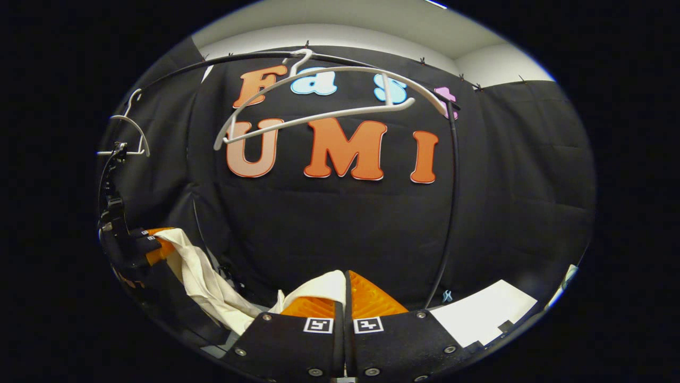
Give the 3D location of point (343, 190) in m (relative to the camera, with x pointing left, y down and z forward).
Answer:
(-0.014, -0.028, 0.773)

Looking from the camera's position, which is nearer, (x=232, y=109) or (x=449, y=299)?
(x=232, y=109)

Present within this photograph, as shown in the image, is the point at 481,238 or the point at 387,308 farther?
the point at 481,238

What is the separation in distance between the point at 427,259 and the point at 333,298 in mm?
975

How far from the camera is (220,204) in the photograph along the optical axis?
0.759 metres

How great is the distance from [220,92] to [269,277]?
49.83 inches

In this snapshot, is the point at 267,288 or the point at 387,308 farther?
the point at 267,288

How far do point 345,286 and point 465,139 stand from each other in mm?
1167

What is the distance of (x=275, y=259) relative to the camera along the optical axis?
2.649 feet

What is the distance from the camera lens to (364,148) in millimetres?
754

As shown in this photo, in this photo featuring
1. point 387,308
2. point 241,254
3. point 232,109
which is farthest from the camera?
point 241,254

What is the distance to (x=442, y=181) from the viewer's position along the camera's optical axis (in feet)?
2.607

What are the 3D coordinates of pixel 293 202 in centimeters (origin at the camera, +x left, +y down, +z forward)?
(22.2, 3.9, 77.2)

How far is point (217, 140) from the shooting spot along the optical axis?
0.259 m

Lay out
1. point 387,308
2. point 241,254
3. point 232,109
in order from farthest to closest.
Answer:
point 241,254 → point 232,109 → point 387,308

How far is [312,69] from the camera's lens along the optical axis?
695 millimetres

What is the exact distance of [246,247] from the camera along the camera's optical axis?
0.791m

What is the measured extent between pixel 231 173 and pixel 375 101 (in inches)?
33.11

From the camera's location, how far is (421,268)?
2.754 ft

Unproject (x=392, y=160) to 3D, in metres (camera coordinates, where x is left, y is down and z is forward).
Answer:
(-0.245, -0.190, 0.767)

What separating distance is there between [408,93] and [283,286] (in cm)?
146.5

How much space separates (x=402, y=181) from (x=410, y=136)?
263mm

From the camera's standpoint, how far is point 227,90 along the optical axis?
614 mm
